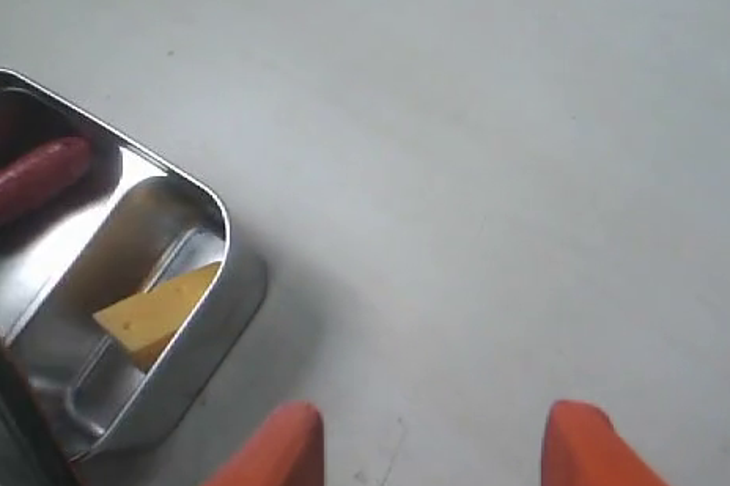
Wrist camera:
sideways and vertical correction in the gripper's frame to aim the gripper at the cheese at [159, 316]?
left: 134mm / down: 89mm
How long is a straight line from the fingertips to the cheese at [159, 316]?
~294mm
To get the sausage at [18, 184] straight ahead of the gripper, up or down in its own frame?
down
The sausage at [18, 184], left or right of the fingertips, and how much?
left: 236mm
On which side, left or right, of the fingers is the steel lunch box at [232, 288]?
left
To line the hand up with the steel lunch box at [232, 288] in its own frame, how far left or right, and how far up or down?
left: 101mm / down: 79mm
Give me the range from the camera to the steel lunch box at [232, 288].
~387mm
